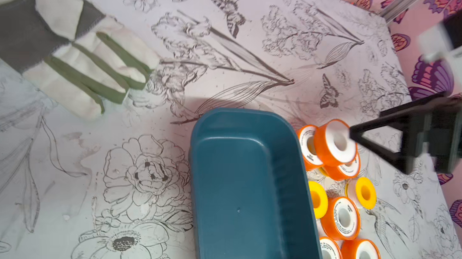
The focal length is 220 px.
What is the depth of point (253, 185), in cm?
34.2
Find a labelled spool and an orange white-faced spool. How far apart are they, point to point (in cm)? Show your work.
Labelled spool: at (305, 133), depth ≈ 35.6 cm
Orange white-faced spool: at (335, 147), depth ≈ 33.9 cm
Offset in the image plane ≈ 4.7 cm
Depth offset = 35.6 − 33.9 = 1.7 cm
Straight-line distance = √(offset in the image plane² + depth offset²) = √(4.7² + 1.7²) = 5.0 cm
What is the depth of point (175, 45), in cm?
34.9
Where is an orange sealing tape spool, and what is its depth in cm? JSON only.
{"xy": [360, 254], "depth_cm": 39.1}
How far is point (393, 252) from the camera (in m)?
0.446
